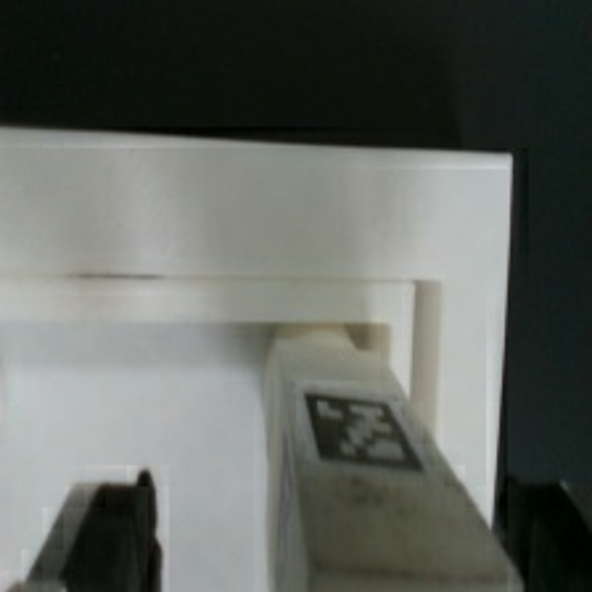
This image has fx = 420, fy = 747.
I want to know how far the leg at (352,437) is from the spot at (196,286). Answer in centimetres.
5 centimeters

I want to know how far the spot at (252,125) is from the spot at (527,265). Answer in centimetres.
10 centimeters

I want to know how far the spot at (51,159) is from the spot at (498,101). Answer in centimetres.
14 centimeters

